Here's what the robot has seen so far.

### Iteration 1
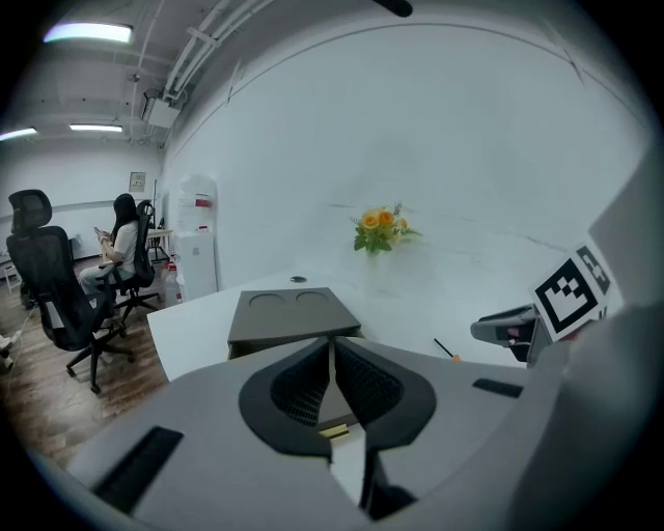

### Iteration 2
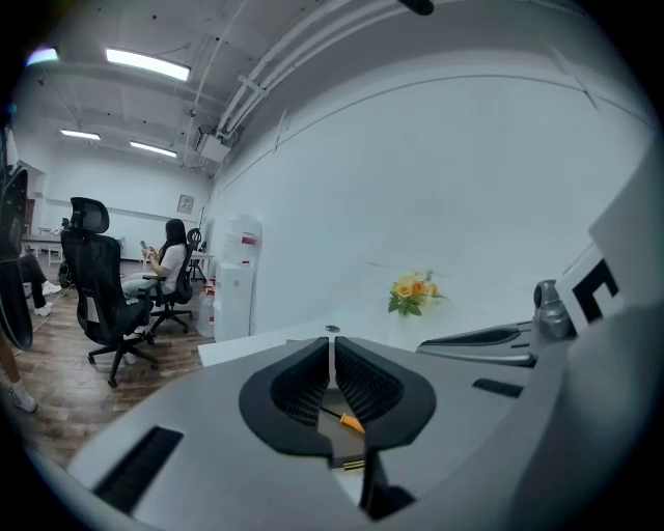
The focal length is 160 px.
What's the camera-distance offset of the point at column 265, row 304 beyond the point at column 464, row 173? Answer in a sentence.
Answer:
The additional distance from the camera to the point at column 265, row 304, beyond the point at column 464, row 173, is 789 mm.
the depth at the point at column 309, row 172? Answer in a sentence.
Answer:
The camera sees the point at column 309, row 172 at a depth of 1005 mm.
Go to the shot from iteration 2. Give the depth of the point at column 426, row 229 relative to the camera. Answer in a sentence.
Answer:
Looking through the camera, the point at column 426, row 229 is about 538 mm away.
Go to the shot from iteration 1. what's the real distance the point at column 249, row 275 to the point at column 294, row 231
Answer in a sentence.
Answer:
The point at column 294, row 231 lies at a distance from the point at column 249, row 275 of about 491 mm.
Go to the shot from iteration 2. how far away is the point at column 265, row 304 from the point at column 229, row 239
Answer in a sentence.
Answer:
The real-world distance between the point at column 229, row 239 and the point at column 265, row 304 is approximately 647 mm.
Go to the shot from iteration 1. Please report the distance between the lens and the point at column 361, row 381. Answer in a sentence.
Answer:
Relative to the camera, the point at column 361, row 381 sits at a depth of 76 mm.
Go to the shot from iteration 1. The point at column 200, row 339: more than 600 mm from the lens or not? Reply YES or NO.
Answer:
NO
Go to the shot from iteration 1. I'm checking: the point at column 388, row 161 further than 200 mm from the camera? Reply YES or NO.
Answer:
YES
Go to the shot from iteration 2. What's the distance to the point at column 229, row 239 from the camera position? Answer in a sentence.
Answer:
The photo places the point at column 229, row 239 at a depth of 1220 mm.
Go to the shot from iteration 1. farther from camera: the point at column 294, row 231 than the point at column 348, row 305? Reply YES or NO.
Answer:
YES
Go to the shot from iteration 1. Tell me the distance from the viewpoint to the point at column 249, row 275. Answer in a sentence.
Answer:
In camera coordinates, the point at column 249, row 275 has a depth of 963 mm.
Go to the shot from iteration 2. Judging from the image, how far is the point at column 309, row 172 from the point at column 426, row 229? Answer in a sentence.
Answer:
From the point at column 309, row 172 to the point at column 426, row 229 it is 863 mm.
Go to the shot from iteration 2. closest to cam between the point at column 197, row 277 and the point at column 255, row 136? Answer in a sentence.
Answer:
Looking at the point at column 197, row 277 and the point at column 255, row 136, the camera sits closer to the point at column 255, row 136.
